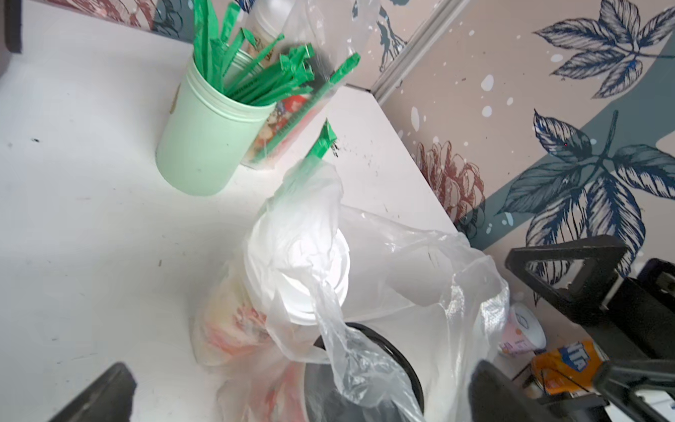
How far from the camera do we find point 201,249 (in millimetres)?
404

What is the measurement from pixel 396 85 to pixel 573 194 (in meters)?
0.515

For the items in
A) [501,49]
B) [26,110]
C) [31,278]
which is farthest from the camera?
[501,49]

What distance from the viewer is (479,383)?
3.93 inches

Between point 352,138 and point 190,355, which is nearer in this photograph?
point 190,355

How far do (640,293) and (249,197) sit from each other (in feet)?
1.372

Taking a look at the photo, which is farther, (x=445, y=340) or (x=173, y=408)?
(x=173, y=408)

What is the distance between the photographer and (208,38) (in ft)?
1.071

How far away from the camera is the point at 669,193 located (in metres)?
0.621

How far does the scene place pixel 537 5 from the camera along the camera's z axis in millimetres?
736

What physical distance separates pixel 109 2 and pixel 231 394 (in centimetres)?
61.0

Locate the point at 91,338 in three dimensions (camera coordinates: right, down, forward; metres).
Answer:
(-0.224, 0.108, 0.292)

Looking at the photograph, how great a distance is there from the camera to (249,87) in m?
0.404

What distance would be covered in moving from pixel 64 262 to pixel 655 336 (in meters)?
0.471

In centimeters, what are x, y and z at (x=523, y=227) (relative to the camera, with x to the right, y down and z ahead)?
(39.5, 2.9, 79.1)

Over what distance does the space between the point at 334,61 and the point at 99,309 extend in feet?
1.150

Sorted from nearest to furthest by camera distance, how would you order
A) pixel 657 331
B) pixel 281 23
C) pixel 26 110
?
pixel 657 331, pixel 26 110, pixel 281 23

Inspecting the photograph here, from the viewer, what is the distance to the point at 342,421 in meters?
0.206

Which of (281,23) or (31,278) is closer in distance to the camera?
(31,278)

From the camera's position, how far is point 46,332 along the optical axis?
0.896ft

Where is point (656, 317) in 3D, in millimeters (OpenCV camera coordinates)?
(204, 63, 251)

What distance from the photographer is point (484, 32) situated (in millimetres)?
819

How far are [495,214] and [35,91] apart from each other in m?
0.875
